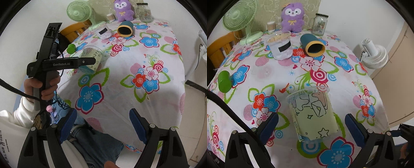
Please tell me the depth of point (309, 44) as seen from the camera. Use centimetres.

Estimated at 21.5 centimetres.

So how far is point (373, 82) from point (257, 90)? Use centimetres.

Looks like 39.7 centimetres.

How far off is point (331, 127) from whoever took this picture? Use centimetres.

Approximately 9.0 centimetres.

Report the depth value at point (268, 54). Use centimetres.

23.7 centimetres, roughly.

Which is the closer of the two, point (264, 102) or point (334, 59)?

Looks like point (264, 102).

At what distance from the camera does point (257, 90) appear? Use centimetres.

Estimated at 16.4 centimetres.

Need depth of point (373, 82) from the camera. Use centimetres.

I'd estimate 25.3 centimetres.

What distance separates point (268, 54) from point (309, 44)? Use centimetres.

approx 15.0 centimetres

